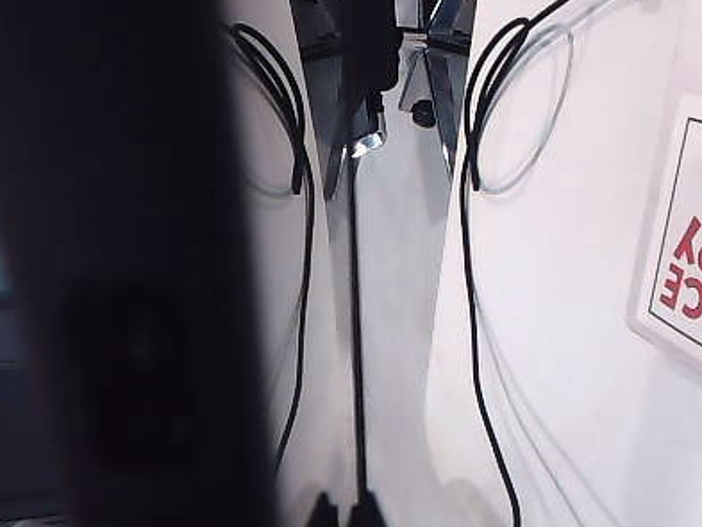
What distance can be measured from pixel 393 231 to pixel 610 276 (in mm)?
1961

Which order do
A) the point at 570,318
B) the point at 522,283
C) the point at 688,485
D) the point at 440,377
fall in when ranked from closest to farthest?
the point at 688,485 → the point at 570,318 → the point at 522,283 → the point at 440,377

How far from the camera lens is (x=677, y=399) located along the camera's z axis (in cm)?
31.9

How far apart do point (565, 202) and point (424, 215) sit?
1.71m

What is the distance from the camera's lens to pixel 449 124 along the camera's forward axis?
6.000 feet

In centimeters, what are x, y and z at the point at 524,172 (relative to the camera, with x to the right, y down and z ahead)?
(9.3, -4.9, 43.0)

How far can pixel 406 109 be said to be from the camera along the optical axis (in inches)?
85.82

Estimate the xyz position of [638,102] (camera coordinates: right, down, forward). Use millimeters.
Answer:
(124, -69, 341)

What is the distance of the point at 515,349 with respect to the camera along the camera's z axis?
44.1cm

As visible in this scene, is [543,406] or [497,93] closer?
[543,406]

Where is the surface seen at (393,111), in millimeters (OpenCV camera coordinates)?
(122, -433, 2289)

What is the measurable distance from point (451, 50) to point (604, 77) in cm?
145.5

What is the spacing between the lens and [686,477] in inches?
12.42

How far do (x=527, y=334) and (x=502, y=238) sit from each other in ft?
0.19

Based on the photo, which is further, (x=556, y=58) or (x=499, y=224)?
(x=499, y=224)

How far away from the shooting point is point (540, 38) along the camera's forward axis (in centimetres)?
41.5

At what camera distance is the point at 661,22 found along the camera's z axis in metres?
0.33

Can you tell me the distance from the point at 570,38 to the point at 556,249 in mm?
104

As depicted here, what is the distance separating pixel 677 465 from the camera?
1.049 feet

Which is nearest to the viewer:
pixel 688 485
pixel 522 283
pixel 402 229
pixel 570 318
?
pixel 688 485

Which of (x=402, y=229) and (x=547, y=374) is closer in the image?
(x=547, y=374)

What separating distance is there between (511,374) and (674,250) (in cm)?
16.3

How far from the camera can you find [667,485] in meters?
0.33
